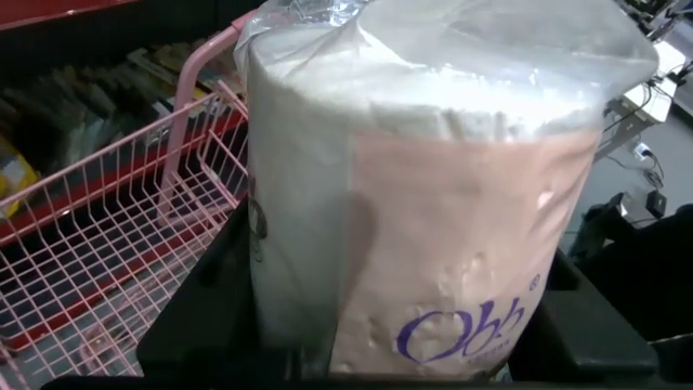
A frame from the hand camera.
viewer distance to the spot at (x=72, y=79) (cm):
78.9
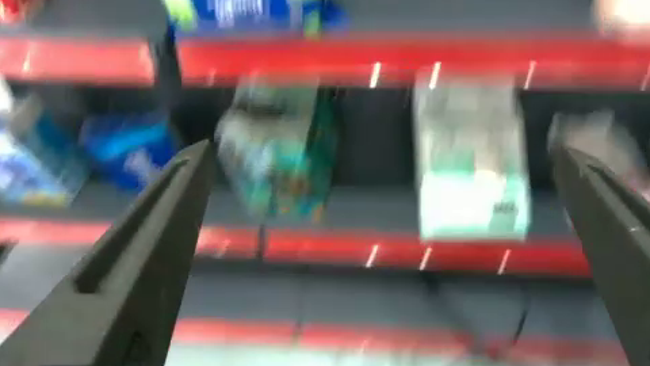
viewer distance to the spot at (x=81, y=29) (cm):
51.2
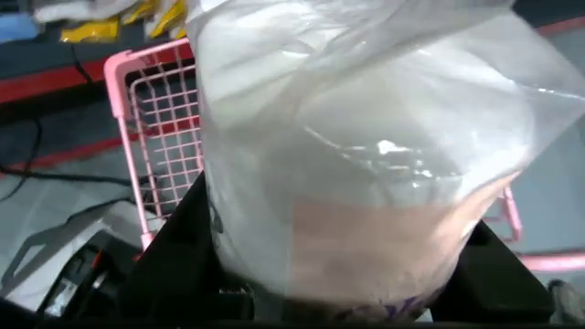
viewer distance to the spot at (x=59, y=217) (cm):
98.3
